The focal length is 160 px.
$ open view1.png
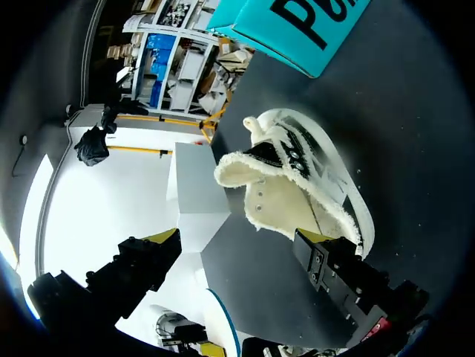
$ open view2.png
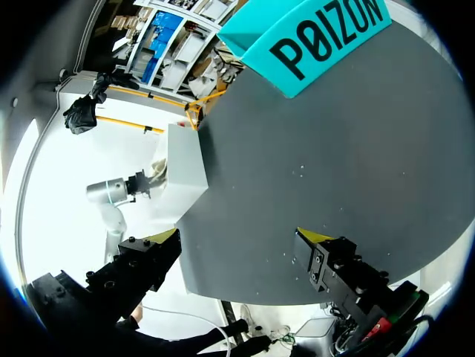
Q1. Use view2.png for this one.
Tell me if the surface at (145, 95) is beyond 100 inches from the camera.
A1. no

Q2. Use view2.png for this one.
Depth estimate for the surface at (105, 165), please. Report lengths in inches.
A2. 51.3

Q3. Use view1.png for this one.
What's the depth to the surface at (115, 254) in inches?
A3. 40.5

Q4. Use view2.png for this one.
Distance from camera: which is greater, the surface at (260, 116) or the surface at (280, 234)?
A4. surface at (260, 116)

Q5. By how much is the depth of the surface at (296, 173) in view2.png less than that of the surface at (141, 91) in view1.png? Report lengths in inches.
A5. 71.6

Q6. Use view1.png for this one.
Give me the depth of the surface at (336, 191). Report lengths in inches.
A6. 5.0

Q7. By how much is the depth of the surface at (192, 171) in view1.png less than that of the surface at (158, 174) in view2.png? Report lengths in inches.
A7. 6.3

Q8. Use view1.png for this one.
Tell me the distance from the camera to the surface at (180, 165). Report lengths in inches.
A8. 17.7

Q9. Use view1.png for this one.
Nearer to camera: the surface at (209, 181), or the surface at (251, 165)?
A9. surface at (251, 165)

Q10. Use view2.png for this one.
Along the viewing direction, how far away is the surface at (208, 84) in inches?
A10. 80.6

